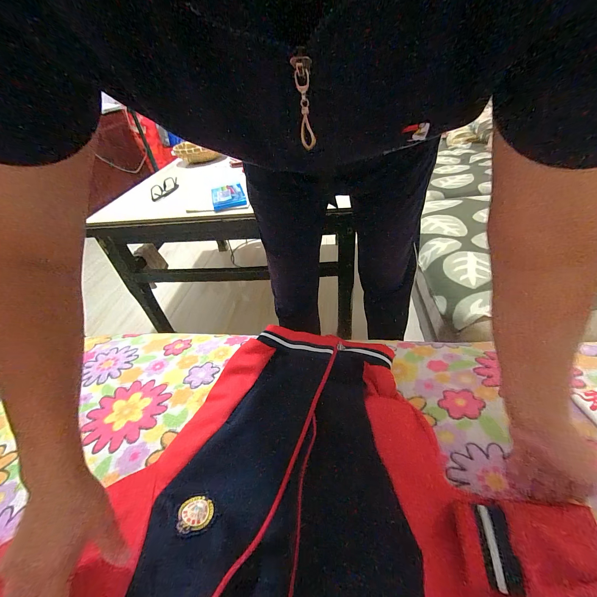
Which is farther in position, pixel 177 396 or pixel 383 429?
pixel 177 396

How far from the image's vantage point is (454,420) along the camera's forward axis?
0.421m

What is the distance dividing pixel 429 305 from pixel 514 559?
0.601 metres

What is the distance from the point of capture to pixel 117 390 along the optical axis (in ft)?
1.731

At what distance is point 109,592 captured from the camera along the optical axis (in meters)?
0.281

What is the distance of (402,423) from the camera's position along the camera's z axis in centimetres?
38.2

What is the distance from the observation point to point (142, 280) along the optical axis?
1005 mm

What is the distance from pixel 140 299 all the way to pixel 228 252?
0.824 meters

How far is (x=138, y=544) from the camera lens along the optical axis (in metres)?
0.320

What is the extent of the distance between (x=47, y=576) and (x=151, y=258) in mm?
959

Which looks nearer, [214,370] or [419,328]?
[214,370]

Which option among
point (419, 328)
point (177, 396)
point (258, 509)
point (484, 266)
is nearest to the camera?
point (258, 509)

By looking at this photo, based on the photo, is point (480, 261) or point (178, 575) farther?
point (480, 261)

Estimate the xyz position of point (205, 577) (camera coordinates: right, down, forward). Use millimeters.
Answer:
(-105, 315, 304)

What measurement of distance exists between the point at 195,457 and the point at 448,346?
1.593 feet

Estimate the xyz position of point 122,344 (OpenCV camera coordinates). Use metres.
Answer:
(-0.416, 0.108, 0.638)

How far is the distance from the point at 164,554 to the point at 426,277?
2.674 ft

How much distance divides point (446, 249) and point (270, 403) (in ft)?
2.231

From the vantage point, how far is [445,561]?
29.3 centimetres

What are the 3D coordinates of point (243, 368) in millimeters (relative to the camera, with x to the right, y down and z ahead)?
(-101, 128, 496)

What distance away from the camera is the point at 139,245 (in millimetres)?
1007

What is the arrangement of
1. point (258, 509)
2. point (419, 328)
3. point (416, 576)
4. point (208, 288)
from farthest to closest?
point (208, 288) → point (419, 328) → point (258, 509) → point (416, 576)

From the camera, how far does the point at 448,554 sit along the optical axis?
0.296 m
